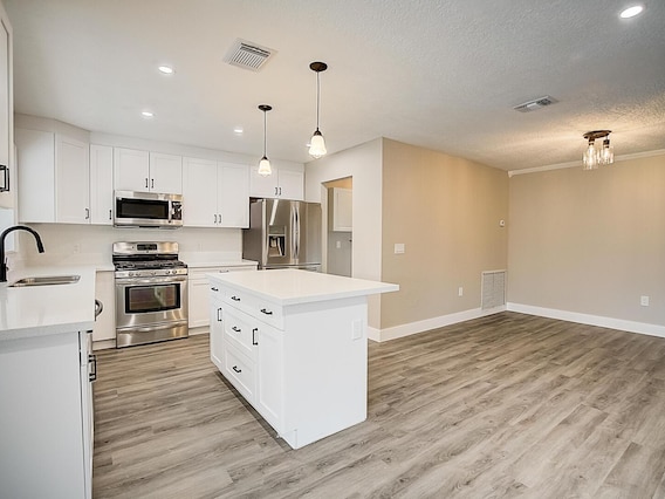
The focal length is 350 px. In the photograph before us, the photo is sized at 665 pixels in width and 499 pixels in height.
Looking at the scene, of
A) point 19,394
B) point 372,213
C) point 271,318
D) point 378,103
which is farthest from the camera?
point 372,213

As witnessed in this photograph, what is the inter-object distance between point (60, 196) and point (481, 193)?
5.62m

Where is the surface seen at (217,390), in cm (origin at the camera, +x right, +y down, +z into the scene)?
(-95, 116, 286)

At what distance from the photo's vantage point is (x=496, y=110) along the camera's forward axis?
3.22m

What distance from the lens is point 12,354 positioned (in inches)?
50.8

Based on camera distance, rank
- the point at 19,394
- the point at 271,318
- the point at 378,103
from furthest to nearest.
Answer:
the point at 378,103, the point at 271,318, the point at 19,394

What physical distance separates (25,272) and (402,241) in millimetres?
3928

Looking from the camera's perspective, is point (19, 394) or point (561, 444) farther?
point (561, 444)

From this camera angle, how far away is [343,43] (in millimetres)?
2152

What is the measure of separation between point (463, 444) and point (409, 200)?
9.67 ft

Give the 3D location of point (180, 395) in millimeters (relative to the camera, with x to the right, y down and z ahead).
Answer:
(-1210, 1164, 2773)

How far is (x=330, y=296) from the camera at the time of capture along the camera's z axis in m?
2.06

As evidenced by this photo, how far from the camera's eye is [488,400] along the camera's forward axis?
2720 mm

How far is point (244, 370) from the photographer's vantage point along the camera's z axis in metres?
2.55

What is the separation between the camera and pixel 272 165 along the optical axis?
5217mm

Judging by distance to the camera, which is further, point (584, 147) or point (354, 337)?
point (584, 147)

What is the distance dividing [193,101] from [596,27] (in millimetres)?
2955

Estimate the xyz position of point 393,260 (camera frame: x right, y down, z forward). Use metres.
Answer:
(0.77, 0.14, 4.29)

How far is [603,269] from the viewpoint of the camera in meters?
4.98

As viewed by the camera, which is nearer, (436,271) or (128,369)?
(128,369)

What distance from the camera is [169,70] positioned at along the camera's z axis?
2522 mm

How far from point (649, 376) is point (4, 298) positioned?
16.2ft

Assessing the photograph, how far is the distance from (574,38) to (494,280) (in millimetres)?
4395
